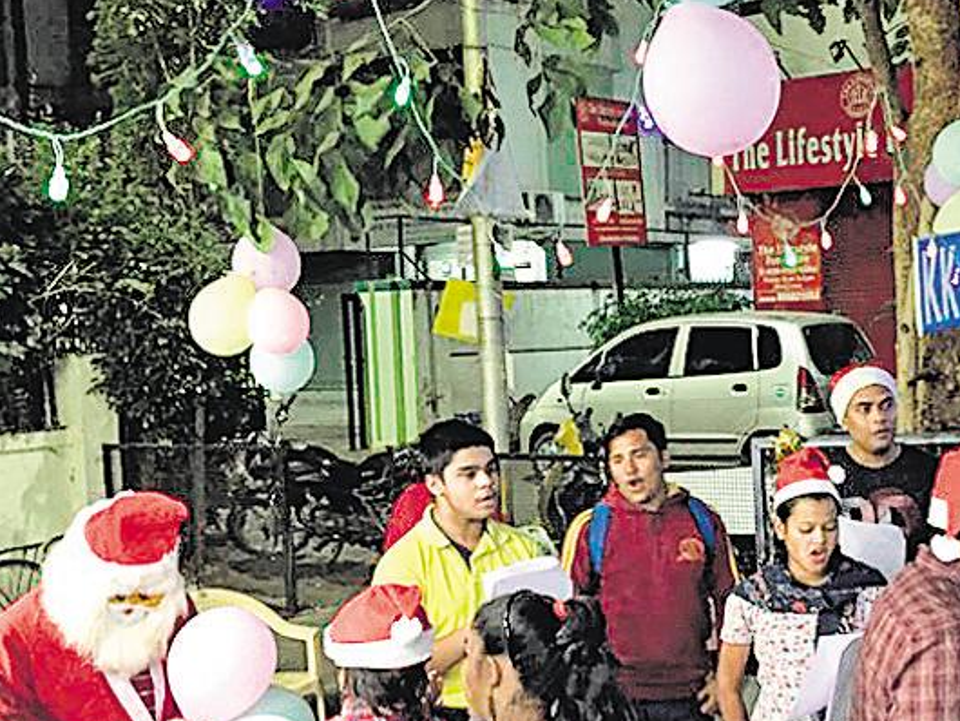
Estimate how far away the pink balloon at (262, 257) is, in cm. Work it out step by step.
Endpoints: (230, 259), (301, 259)
True size ≈ 27.0 cm
Size in the image = 301 - 230 = 71 px
Focal length ≈ 1430 px
Distance = focal length · true size / size in the image = 1430 · 27.0 / 71 = 543.8 cm
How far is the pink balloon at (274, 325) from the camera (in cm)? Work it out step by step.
Endpoints: (278, 289), (278, 355)
True size ≈ 25.0 cm
Size in the image = 355 - 289 = 66 px
Distance = focal length · true size / size in the image = 1430 · 25.0 / 66 = 541.7 cm
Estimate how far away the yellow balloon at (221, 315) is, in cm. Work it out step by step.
Endpoints: (230, 272), (230, 357)
True size ≈ 32.3 cm
Size in the image = 357 - 272 = 85 px
Distance = focal length · true size / size in the image = 1430 · 32.3 / 85 = 543.4 cm
